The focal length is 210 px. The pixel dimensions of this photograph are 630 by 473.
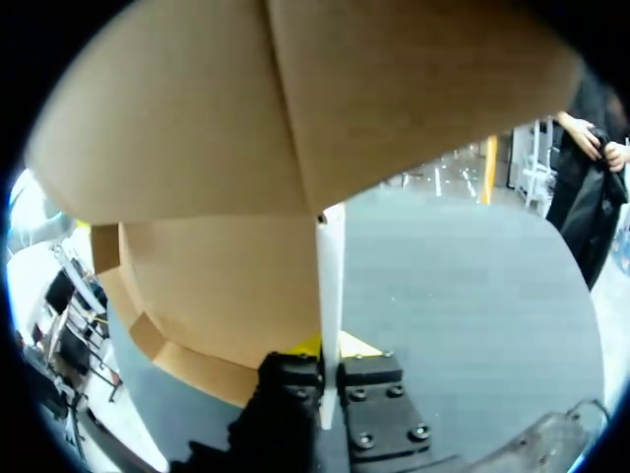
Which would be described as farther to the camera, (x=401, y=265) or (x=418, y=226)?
(x=418, y=226)

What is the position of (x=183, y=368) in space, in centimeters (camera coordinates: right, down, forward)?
(-13.7, 10.9, 13.6)

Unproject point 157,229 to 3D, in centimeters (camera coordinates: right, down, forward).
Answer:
(-11.8, -1.6, 10.5)

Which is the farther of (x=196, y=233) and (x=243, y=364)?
(x=243, y=364)

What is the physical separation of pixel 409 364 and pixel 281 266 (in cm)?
17.0

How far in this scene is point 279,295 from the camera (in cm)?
10.9

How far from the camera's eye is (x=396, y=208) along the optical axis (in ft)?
1.44

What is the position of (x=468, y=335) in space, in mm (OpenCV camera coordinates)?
(158, 94, 182)

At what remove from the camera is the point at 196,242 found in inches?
4.10

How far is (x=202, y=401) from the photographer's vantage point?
166 mm

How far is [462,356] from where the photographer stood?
0.17 metres

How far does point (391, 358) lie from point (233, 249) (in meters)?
0.09

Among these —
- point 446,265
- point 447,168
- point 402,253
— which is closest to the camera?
point 446,265

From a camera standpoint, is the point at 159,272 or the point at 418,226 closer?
the point at 159,272

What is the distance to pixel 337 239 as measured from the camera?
6.4 cm

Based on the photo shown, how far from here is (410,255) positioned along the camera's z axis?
30.8cm

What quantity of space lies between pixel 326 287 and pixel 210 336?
0.426ft

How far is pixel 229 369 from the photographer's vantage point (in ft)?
0.47

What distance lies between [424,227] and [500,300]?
20.2cm

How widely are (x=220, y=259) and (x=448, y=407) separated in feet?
0.74

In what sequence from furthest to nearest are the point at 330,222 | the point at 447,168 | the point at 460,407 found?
the point at 447,168, the point at 460,407, the point at 330,222

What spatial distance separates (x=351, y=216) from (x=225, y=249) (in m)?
0.36

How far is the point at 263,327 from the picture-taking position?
121mm
